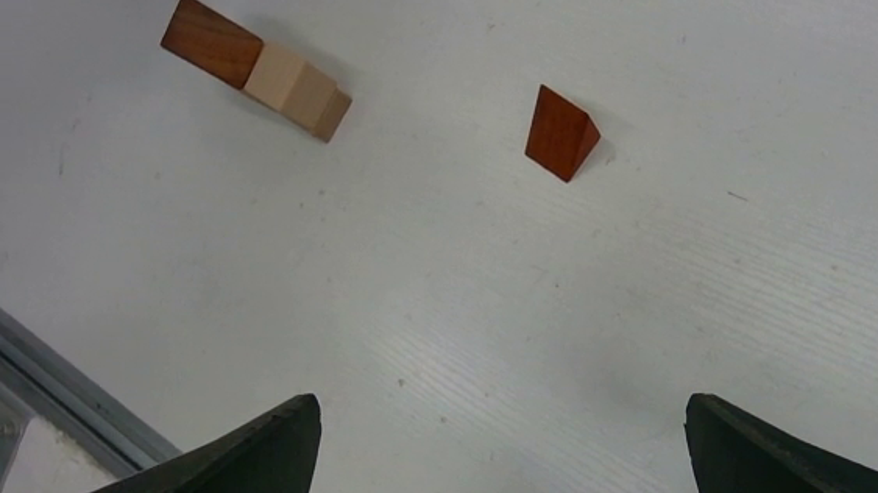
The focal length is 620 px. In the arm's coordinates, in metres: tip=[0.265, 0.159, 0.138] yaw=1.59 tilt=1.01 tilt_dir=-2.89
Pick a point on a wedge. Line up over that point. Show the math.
Wedge: at (559, 133)
Spot straight below the gripper: (619, 388)
Gap right in the image: about -0.024 m
Gap up in the image: about 0.120 m
Image right, in the arm's axes = (cos(yaw), sin(yaw)) = (cos(1.59), sin(1.59)) = (-0.019, 1.000)
Image up, in the arm's axes = (-sin(yaw), cos(yaw)) = (-1.000, -0.019)
Move = gap right * image right + gap up * image up = -0.024 * (-0.019, 1.000) + 0.120 * (-1.000, -0.019) = (-0.120, -0.026) m
New position = tip + move = (0.265, 0.159) + (-0.120, -0.026) = (0.145, 0.133) m
Length of the move = sqrt((-0.120)^2 + (-0.026)^2) = 0.123 m
Lined up before moving (within 0.02 m)? 0.123 >= 0.02, so no
